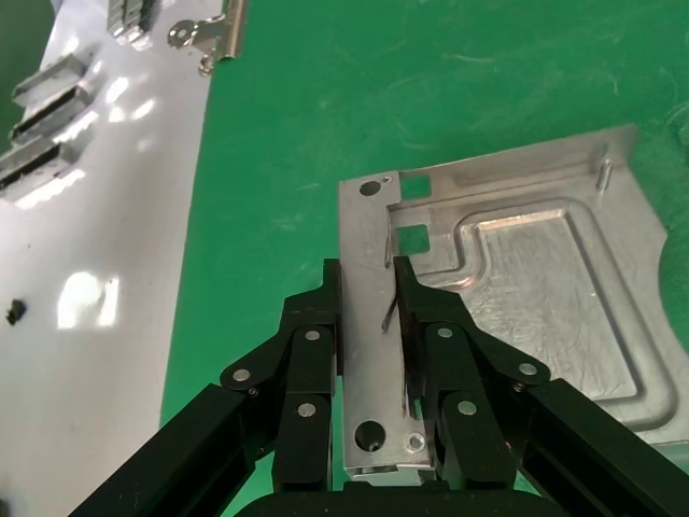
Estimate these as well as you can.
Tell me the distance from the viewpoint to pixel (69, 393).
Seen from the camera, pixel (69, 393) lies at a depth of 39.0cm.
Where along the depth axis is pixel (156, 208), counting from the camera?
Pixel (156, 208) has a depth from the camera of 42.4cm.
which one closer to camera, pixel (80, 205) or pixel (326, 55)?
In this photo, of pixel (80, 205) and pixel (326, 55), the one closer to the camera is pixel (326, 55).
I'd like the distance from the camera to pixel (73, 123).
The z-distance from the camera to pixel (73, 123) is 54.0cm.
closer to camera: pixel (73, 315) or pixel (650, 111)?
Checking pixel (73, 315) against pixel (650, 111), the one with less depth is pixel (650, 111).
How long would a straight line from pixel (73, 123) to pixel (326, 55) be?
The straight-line distance between pixel (73, 123) and pixel (326, 55) is 41.5cm.
